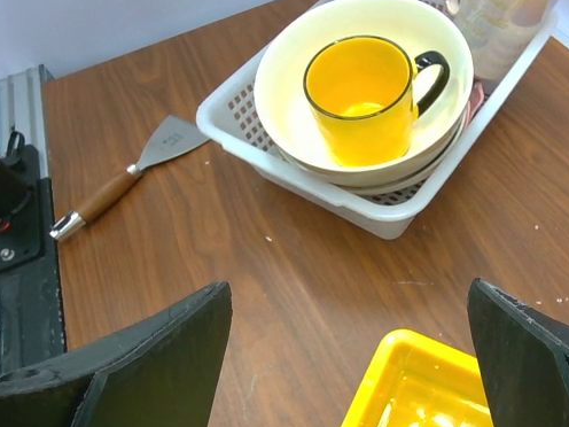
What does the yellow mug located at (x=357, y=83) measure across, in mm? 99 millimetres
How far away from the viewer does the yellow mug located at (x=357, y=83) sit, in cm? 41.2 centimetres
